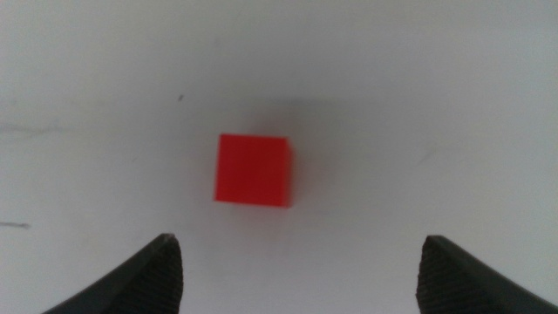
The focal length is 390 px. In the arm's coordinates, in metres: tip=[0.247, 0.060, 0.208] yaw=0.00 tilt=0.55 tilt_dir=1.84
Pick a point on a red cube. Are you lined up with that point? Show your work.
Red cube: pixel (255, 158)
Where the gripper would land: (327, 239)
Error right in the picture ≈ -0.043 m
Error up in the picture ≈ 0.053 m
Picture right, in the arm's axes = (cos(yaw), sin(yaw)) = (cos(0.00), sin(0.00)) = (1.000, 0.000)
Picture up, in the arm's axes = (-sin(yaw), cos(yaw)) = (0.000, 1.000)
Move = error right × picture right + error up × picture up = -0.043 × (1.000, 0.000) + 0.053 × (0.000, 1.000) = (-0.043, 0.053) m
Target = tip + move = (0.247, 0.060) + (-0.043, 0.053) = (0.204, 0.113) m
Distance to move = √((-0.043)² + 0.053²) = 0.068 m
Lined up (within 0.02 m)? 0.068 ≥ 0.02, so no
